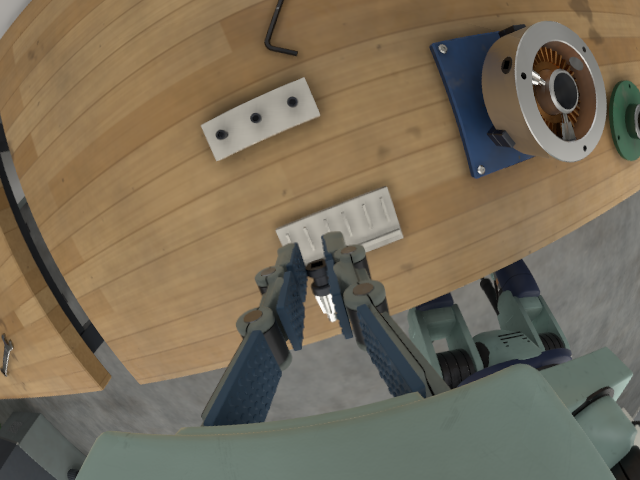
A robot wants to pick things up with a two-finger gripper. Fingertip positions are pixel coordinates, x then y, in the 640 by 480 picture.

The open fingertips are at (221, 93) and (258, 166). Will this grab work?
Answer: Yes

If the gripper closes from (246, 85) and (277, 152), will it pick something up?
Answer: Yes

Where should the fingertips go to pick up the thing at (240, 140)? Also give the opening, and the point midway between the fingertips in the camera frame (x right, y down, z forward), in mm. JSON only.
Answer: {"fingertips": [[248, 91], [272, 147]], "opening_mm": 63, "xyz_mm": [-59, -118, 272]}

